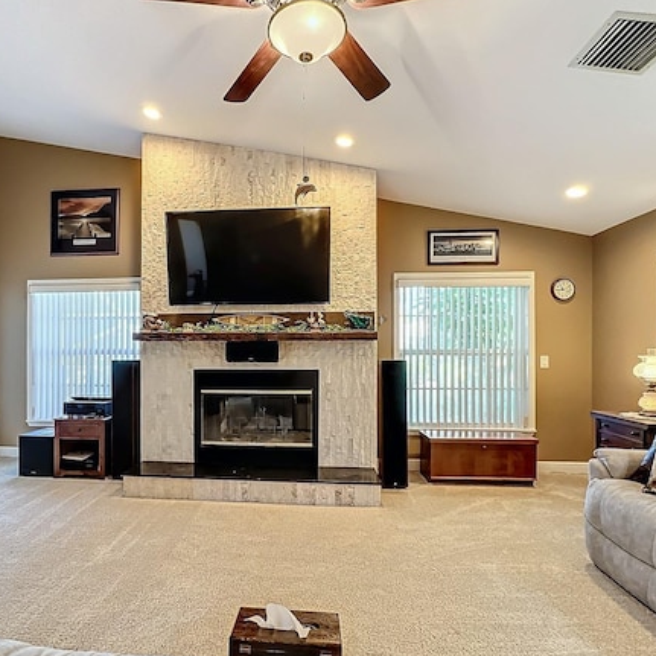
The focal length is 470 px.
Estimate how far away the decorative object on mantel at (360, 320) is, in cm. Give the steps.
Edges: (344, 319), (373, 319)
Real span ≈ 26.6 cm
Apparent span = 373 - 344 = 29 px
Depth = focal length · real span / apparent span = 470 · 26.6 / 29 = 431.1 cm
